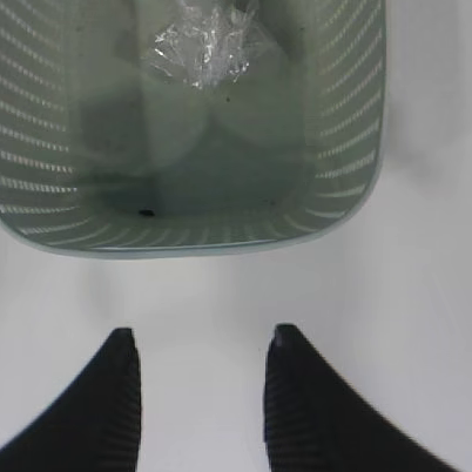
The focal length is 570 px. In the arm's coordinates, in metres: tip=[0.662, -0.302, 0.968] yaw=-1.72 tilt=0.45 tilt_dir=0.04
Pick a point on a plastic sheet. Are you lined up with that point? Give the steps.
Plastic sheet: at (202, 39)
Spot straight below the gripper: (223, 277)
Gap right in the image ≈ -0.008 m
Gap up in the image ≈ 0.111 m
Image right, in the arm's axes = (cos(yaw), sin(yaw)) = (cos(-1.72), sin(-1.72)) = (-0.149, -0.989)
Image up, in the arm's axes = (-sin(yaw), cos(yaw)) = (0.989, -0.149)
Move = gap right × image right + gap up × image up = -0.008 × (-0.149, -0.989) + 0.111 × (0.989, -0.149) = (0.111, -0.009) m
New position = tip + move = (0.662, -0.302) + (0.111, -0.009) = (0.773, -0.311) m
Length of the move = √(0.111² + (-0.009)²) = 0.111 m
Lined up (within 0.02 m)? 0.111 ≥ 0.02, so no
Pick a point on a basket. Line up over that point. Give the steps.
Basket: at (180, 243)
Spot straight below the gripper: (223, 277)
Gap right in the image ≈ -0.013 m
Gap up in the image ≈ 0.019 m
Image right, in the arm's axes = (cos(yaw), sin(yaw)) = (cos(-1.72), sin(-1.72)) = (-0.149, -0.989)
Image up, in the arm's axes = (-sin(yaw), cos(yaw)) = (0.989, -0.149)
Move = gap right × image right + gap up × image up = -0.013 × (-0.149, -0.989) + 0.019 × (0.989, -0.149) = (0.021, 0.010) m
New position = tip + move = (0.662, -0.302) + (0.021, 0.010) = (0.683, -0.292) m
Length of the move = √(0.021² + 0.010²) = 0.023 m
Lined up already (within 0.02 m)? 0.023 ≥ 0.02, so no
